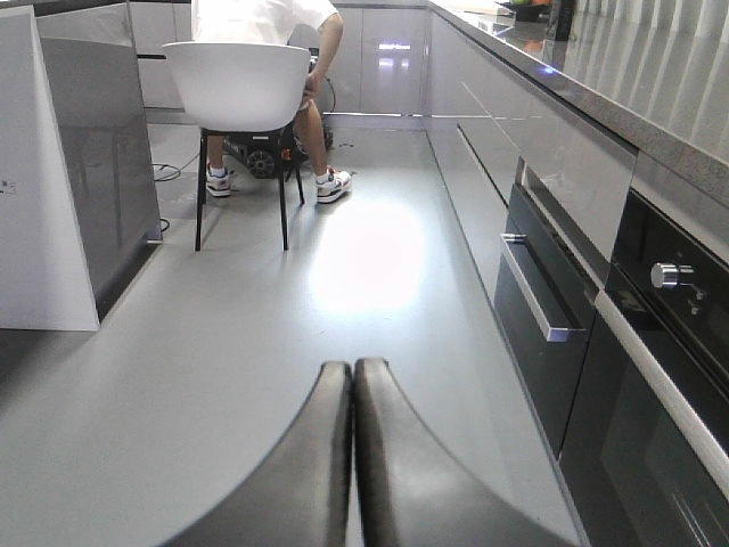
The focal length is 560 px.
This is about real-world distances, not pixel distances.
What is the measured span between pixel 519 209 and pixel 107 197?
4.097 feet

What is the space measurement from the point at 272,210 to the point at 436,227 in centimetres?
75.1

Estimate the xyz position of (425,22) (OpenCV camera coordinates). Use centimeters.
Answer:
(48.6, -146.2, 363.4)

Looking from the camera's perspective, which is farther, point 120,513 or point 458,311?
point 458,311

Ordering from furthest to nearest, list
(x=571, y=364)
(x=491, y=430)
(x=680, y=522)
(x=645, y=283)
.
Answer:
(x=491, y=430) > (x=571, y=364) > (x=645, y=283) > (x=680, y=522)

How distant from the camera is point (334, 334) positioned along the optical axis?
5.676 feet

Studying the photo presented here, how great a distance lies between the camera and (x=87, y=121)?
1.627 meters

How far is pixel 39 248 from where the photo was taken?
1.612 meters

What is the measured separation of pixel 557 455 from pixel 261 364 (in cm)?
80.5

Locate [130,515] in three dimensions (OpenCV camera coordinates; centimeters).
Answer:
(-44.6, 54.1, 115.5)

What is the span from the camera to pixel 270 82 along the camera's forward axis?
202.4cm

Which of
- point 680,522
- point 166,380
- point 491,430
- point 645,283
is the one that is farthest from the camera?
point 166,380

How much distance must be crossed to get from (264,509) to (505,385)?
156.9cm

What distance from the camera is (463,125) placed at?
2.261m

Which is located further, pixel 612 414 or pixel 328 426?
pixel 612 414

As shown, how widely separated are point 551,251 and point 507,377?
0.521 meters

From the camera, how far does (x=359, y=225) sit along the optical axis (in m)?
2.465

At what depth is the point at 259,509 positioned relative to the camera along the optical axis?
0.066 metres

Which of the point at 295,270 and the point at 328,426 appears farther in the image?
the point at 295,270

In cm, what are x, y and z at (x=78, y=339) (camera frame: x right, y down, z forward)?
(-80.6, 26.5, 168.4)

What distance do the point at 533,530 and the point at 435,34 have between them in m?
3.405

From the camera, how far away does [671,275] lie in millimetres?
715

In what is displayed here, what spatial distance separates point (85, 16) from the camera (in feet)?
5.205
